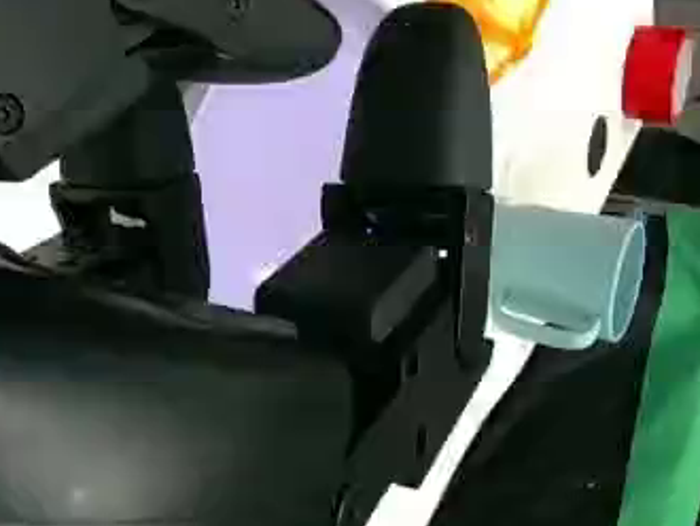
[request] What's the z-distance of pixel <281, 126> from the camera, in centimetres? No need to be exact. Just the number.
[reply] 33
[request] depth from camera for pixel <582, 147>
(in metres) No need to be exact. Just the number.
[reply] 0.73
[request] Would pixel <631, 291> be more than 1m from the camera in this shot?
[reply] no
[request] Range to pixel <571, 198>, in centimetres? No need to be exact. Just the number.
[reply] 72
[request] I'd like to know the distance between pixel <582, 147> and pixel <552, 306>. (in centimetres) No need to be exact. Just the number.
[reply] 26
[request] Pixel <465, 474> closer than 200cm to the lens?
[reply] yes
